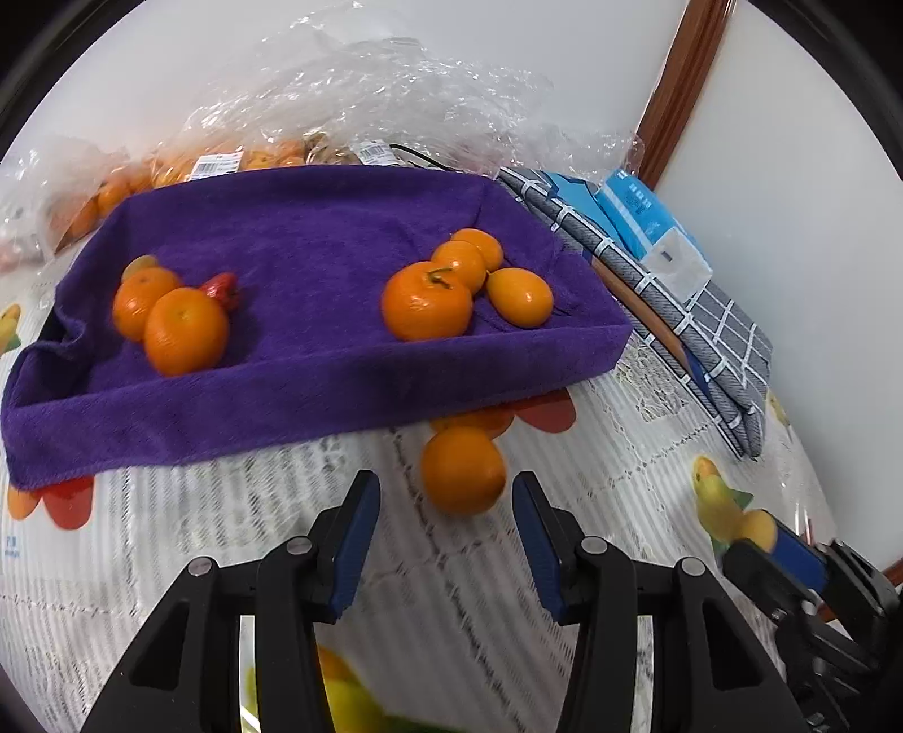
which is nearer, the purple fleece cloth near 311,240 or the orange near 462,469 orange
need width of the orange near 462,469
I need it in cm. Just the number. 3.0
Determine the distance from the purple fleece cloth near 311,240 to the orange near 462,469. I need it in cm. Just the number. 18.2
